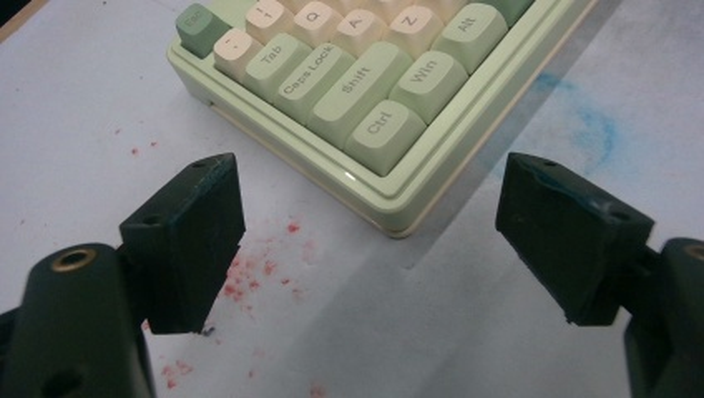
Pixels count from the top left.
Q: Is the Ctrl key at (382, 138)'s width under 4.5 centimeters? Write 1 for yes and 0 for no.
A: 1
